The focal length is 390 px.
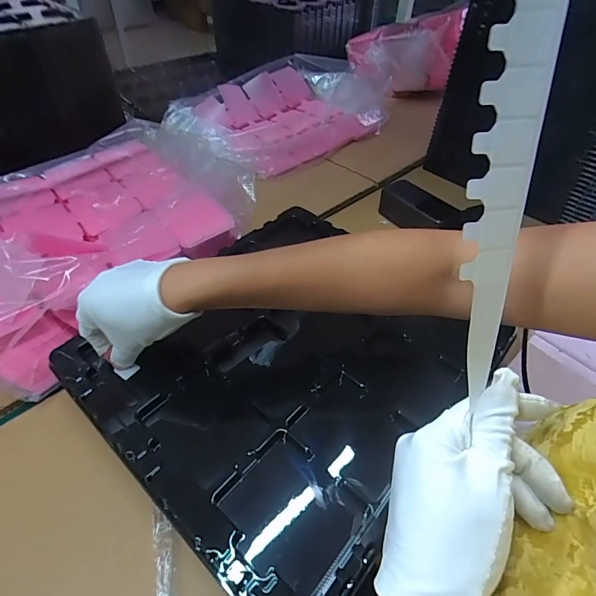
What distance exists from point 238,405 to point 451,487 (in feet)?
0.984

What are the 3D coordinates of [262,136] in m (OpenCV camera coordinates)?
(-0.075, -0.341, 0.812)

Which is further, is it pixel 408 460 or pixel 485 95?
pixel 408 460

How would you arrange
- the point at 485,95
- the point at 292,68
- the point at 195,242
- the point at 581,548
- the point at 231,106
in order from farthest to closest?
1. the point at 292,68
2. the point at 231,106
3. the point at 195,242
4. the point at 581,548
5. the point at 485,95

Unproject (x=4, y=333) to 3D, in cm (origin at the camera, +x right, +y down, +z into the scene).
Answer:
(-30.4, 3.7, 40.0)

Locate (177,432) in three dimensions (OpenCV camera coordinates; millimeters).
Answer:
(-136, 151, 434)

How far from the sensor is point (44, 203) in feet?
1.808

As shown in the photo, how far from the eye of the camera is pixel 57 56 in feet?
2.169

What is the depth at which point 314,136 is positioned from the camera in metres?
0.817

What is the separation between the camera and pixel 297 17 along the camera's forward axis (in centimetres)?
101.1

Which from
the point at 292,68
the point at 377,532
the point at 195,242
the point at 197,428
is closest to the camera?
the point at 377,532

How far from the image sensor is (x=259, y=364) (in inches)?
18.62

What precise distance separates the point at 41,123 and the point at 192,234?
438mm

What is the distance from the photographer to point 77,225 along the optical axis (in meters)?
0.516

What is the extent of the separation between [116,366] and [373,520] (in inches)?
10.76

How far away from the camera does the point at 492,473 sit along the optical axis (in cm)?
20.4

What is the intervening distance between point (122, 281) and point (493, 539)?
12.33 inches

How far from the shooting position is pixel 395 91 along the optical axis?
1.007m

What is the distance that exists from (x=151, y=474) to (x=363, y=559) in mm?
174

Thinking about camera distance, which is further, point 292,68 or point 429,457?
point 292,68

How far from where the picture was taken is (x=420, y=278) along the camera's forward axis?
32.2cm

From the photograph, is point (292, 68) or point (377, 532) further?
point (292, 68)

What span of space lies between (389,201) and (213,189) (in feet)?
0.944
